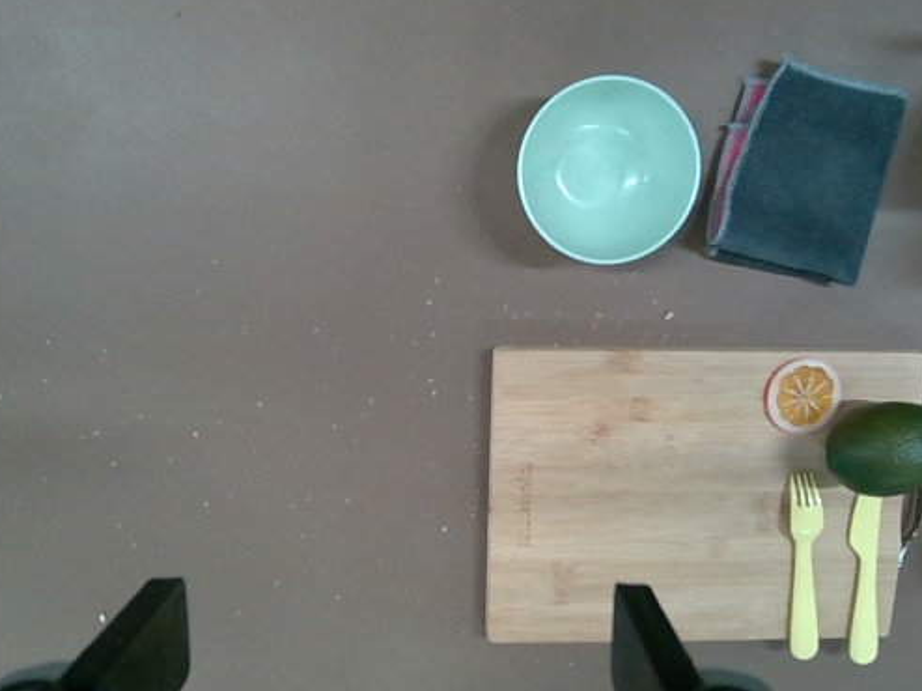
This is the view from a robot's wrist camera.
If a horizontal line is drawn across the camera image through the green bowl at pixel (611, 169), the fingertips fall below it.
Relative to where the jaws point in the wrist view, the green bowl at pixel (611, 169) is 14 cm up.
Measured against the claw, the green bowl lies right.
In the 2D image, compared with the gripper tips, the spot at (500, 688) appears lower.
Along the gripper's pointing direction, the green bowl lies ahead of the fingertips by 36 cm.
